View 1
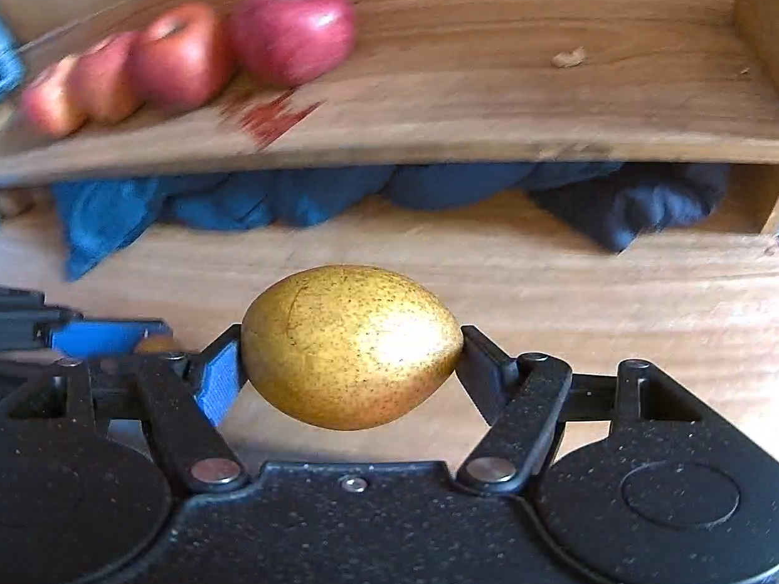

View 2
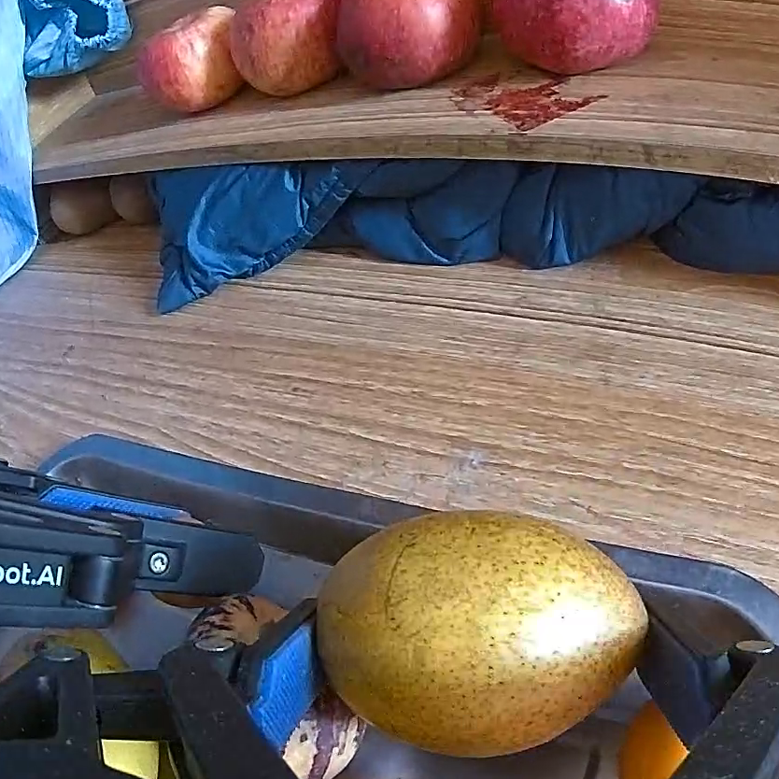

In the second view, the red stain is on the right.
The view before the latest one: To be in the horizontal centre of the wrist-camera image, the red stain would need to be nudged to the right.
